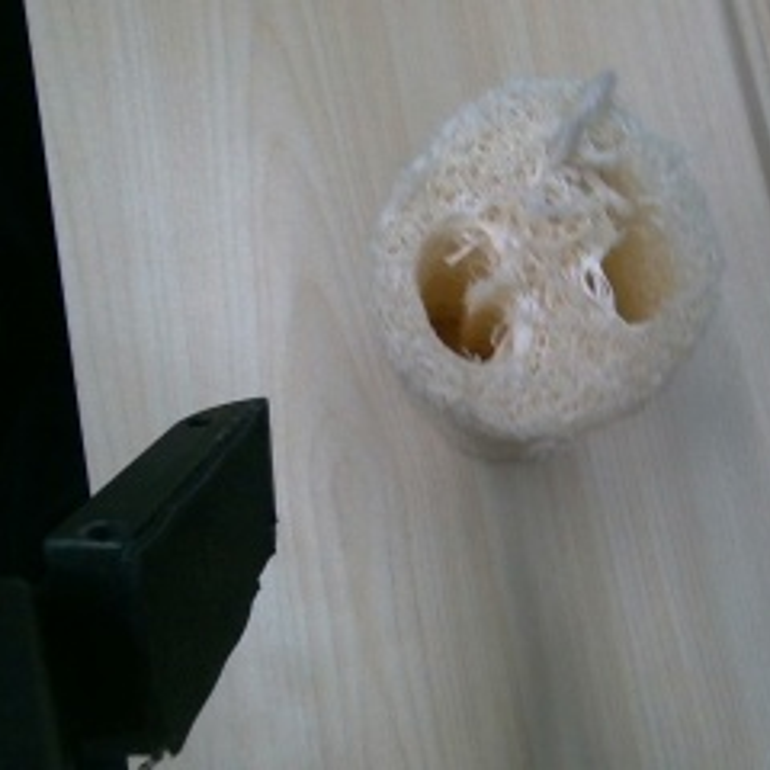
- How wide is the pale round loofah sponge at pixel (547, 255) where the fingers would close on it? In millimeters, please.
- Somewhere near 60 mm.
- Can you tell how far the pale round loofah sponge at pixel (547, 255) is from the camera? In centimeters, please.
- 12.1 cm.
